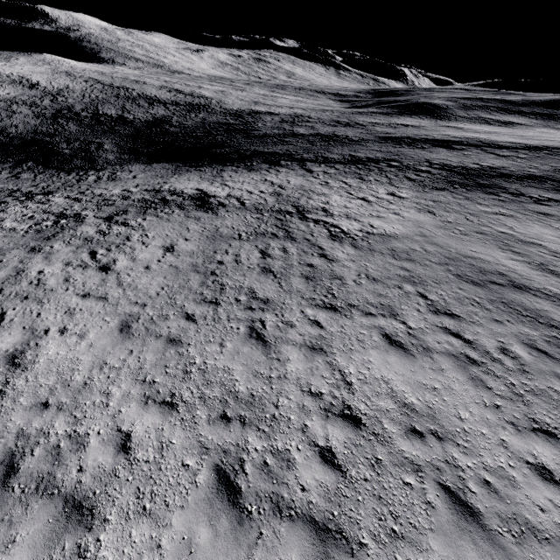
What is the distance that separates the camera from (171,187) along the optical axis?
28109mm

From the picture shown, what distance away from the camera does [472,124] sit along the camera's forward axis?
2539 inches

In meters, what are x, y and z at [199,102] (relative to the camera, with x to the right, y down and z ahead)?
(-23.11, -50.59, 79.94)

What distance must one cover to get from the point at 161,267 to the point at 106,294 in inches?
102

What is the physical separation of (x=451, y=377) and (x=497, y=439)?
5.34 ft

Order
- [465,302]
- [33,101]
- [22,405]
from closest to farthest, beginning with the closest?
1. [22,405]
2. [465,302]
3. [33,101]

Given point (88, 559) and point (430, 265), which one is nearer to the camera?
point (88, 559)

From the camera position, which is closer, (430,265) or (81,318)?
(81,318)

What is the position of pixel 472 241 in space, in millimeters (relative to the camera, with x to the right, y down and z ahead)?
(10439, -2069, 15219)

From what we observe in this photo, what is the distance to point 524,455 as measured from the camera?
5.64 meters

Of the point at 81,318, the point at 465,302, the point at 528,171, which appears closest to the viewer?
the point at 81,318

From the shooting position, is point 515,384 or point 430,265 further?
point 430,265

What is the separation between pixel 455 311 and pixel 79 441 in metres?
11.2

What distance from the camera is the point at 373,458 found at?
18.1ft

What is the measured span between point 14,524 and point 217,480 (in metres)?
3.19

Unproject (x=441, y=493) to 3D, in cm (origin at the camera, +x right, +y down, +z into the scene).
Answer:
(290, 383, 503)

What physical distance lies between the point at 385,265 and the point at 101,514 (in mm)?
12064

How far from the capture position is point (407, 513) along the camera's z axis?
187 inches

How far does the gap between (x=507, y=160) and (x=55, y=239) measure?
42.2m

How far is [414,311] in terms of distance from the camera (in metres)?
9.78

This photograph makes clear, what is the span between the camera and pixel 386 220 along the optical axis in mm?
17828

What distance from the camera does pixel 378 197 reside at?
22422 millimetres

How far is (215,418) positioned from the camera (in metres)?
6.16
